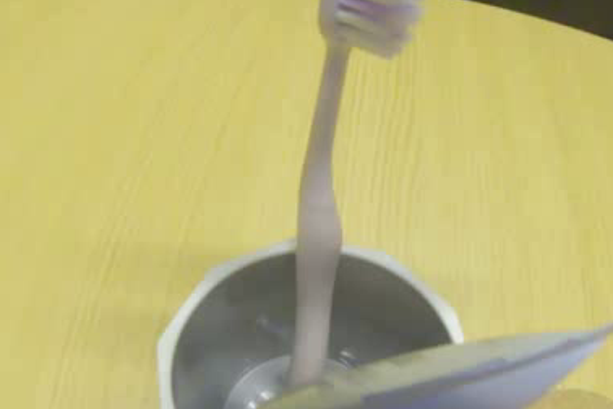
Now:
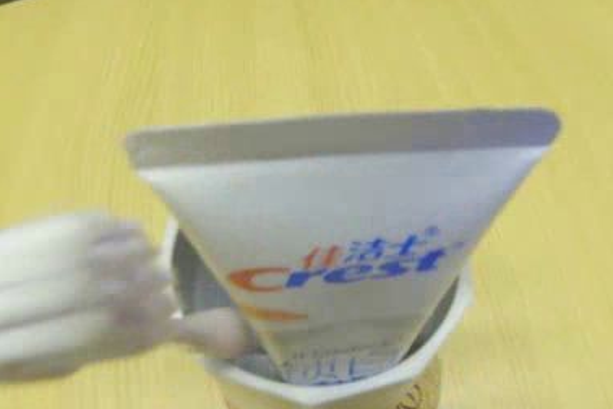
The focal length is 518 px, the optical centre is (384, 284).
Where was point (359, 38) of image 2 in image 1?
[604, 134]
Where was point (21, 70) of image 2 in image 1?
[257, 56]
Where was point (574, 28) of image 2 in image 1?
out of view
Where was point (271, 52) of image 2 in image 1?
[532, 127]
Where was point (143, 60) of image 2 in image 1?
[405, 94]
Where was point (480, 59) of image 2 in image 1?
out of view
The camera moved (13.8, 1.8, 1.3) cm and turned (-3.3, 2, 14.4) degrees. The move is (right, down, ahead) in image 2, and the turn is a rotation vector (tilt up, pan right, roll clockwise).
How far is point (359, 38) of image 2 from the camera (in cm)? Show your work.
In image 1: (604, 134)
Lens distortion: too large to triangulate
Estimated depth ~ 35.2 cm
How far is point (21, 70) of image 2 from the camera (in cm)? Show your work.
In image 1: (257, 56)
Lens distortion: too large to triangulate
Estimated depth ~ 30.2 cm
